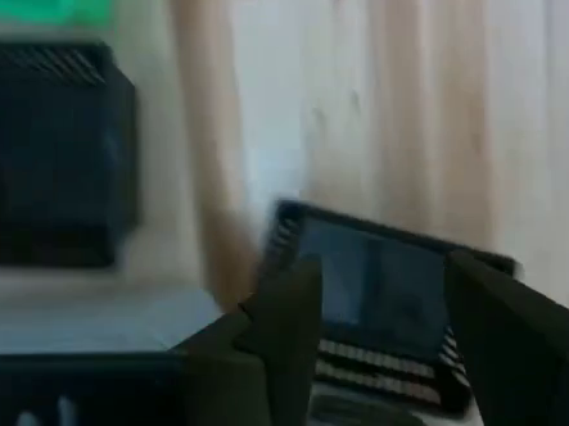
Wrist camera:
For alignment with the black meshed basket located at (x=34, y=136), what lateral step should the arm take?
left 0.201 meters

Measured only along the gripper's pointing direction, how far away from the fingertips is the black meshed basket located at (x=34, y=136)?
0.154 meters

